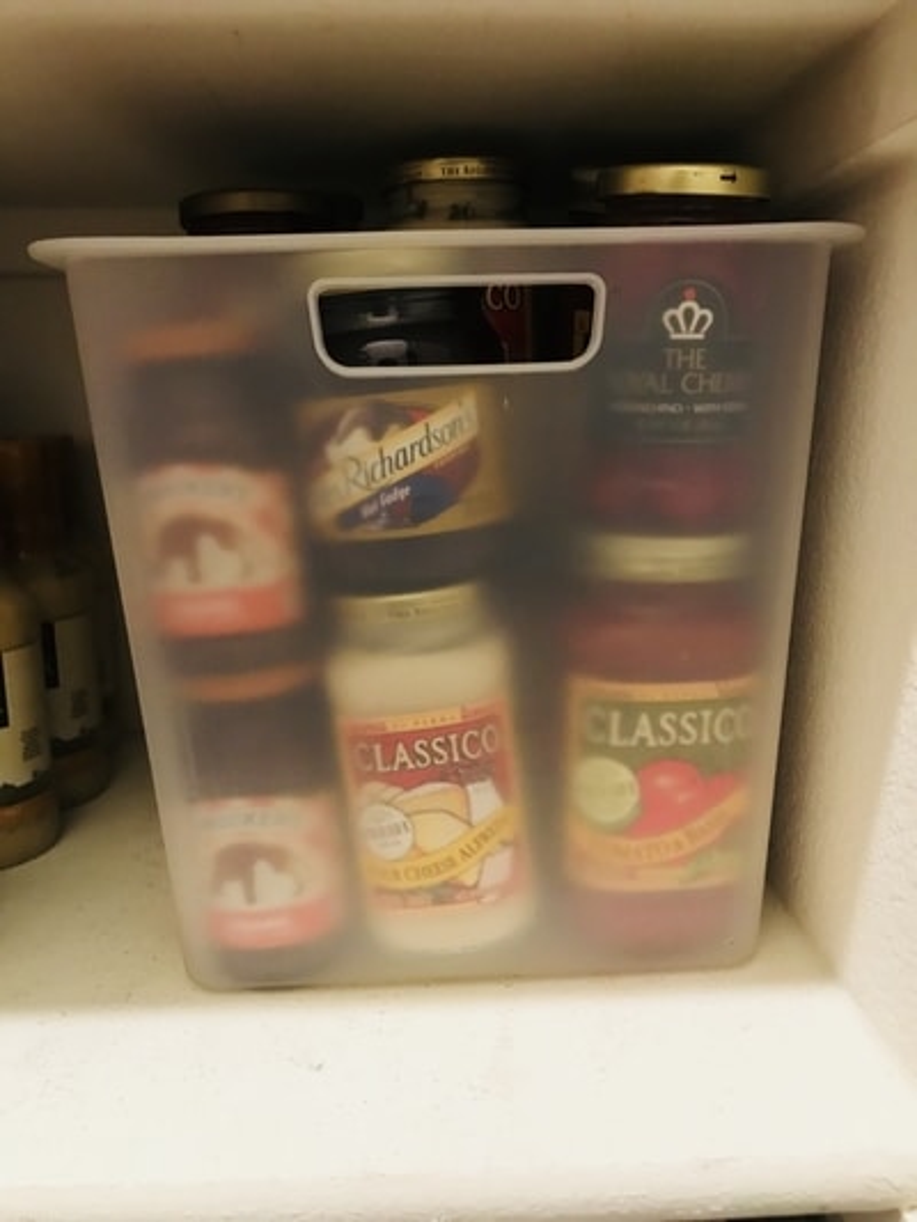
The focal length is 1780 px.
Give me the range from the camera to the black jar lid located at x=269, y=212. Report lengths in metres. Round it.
0.70 metres

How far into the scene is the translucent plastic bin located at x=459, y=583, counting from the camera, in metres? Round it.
0.66 metres

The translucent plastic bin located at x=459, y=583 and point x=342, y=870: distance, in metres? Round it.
0.12 metres

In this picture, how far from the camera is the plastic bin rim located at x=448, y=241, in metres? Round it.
0.61 metres

